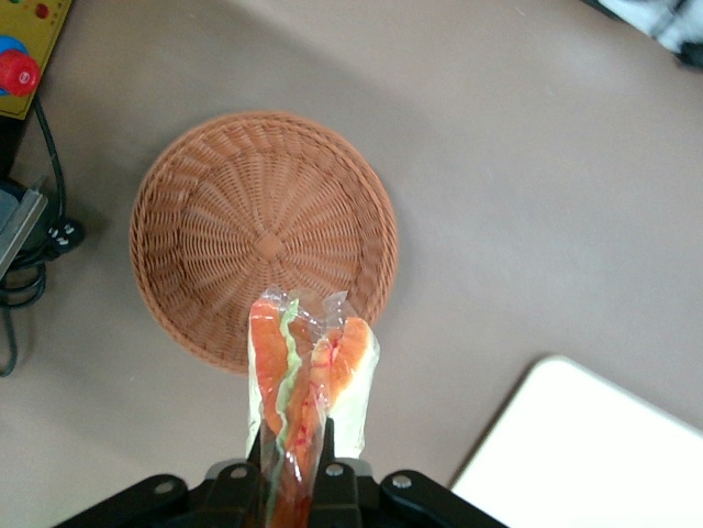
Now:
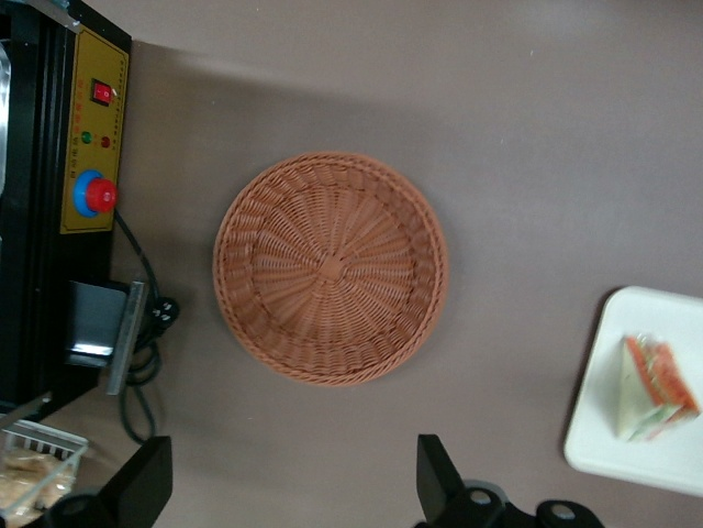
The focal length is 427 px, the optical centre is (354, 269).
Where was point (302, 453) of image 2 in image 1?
[179, 431]
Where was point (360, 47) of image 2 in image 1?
[377, 17]
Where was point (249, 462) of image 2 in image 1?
[117, 425]
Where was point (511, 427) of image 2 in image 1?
[403, 462]
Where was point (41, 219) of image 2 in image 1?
out of view
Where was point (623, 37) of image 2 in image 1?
[639, 110]
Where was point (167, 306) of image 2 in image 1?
[69, 229]
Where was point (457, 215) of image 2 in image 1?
[420, 233]
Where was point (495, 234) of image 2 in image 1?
[452, 266]
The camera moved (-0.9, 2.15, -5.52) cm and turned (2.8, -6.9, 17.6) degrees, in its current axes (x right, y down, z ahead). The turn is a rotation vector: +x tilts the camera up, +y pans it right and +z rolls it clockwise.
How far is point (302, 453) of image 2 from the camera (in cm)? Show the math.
In image 1: (179, 431)
Lens distortion: small
Without the rotation = (179, 431) rotated by (-2.8, 6.9, -17.6) degrees = (291, 487)
Disparity in y = 487 - 453 = 34 px
Pixels from centre = 487 - 269 = 218 px
Depth = (focal length · move down - pixels from centre · move ahead) / disparity = (427 · 2.15 - 218 · (-5.52)) / 34 = (918.05 - (-1203.36)) / 34 = 2121.41 / 34 = 62.4 cm
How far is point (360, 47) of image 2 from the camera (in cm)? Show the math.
In image 1: (377, 17)
Lens distortion: small
Without the rotation = (377, 17) rotated by (-2.8, 6.9, -17.6) degrees = (354, 40)
Disparity in y = 40 - 47 = -7 px, too small to triangulate
Depth by eye ≈ 53.9 cm
